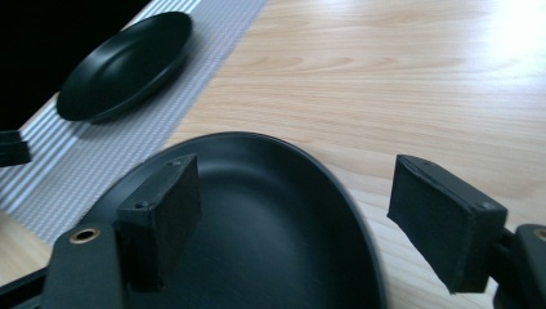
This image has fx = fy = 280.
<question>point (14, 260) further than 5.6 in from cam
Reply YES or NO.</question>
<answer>YES</answer>
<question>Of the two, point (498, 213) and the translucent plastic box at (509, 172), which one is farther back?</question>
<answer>No translucent plastic box in view, so I can't say.</answer>
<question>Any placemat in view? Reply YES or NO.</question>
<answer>YES</answer>
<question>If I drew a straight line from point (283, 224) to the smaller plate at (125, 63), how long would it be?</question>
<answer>The Euclidean distance from point (283, 224) to the smaller plate at (125, 63) measures 14.6 in.</answer>
